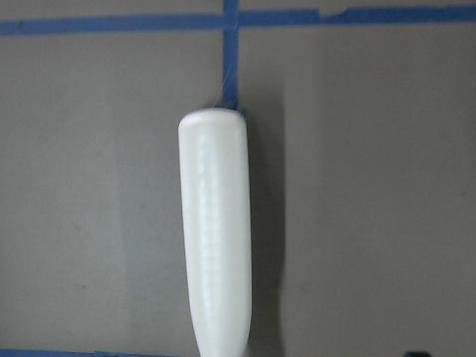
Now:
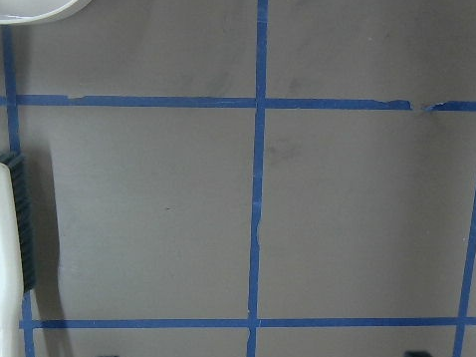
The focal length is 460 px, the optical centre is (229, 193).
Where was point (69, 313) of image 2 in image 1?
[291, 352]
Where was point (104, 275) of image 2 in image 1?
[349, 297]
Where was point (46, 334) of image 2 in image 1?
out of view
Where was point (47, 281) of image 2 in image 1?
[262, 304]
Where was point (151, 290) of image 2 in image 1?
[422, 322]
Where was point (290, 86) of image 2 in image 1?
out of view
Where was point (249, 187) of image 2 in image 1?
out of view
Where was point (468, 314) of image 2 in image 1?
out of view
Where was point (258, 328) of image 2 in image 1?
out of view
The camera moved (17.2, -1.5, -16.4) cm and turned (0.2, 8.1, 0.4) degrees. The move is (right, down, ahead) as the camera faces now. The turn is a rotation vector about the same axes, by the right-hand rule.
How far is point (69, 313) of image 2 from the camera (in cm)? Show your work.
In image 1: (291, 352)
Lens distortion: small
Without the rotation = (291, 352) rotated by (-0.2, -8.1, -0.4) degrees = (227, 352)
Disparity in x = 227 − 69 = 158 px
Pixels from centre = 227 − 229 = -2 px
Depth = (focal length × move right − pixels from centre × move ahead) ÷ disparity = (460 × 17.2 − (-2) × (-16.4)) ÷ 158 = (7912 − 32.8) ÷ 158 = 7879.2 ÷ 158 = 49.9 cm
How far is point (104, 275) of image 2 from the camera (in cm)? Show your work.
In image 1: (349, 297)
Lens distortion: small
Without the rotation = (349, 297) rotated by (-0.2, -8.1, -0.4) degrees = (282, 295)
Disparity in x = 282 − 104 = 178 px
Pixels from centre = 282 − 229 = 53 px
Depth = (focal length × move right − pixels from centre × move ahead) ÷ disparity = (460 × 17.2 − 53 × (-16.4)) ÷ 178 = (7912 − (-869.2)) ÷ 178 = 8781.2 ÷ 178 = 49.3 cm
